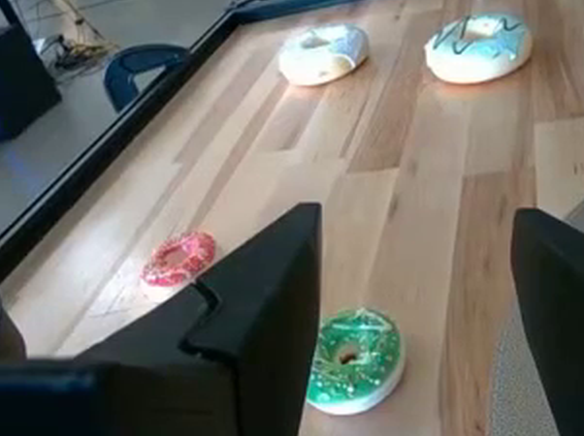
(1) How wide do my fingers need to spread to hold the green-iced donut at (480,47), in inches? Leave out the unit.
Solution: 3.3
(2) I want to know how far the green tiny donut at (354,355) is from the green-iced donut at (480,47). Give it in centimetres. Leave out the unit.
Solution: 28.6
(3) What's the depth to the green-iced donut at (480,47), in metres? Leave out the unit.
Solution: 0.487
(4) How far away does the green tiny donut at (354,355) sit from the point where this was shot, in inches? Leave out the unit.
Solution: 10.6
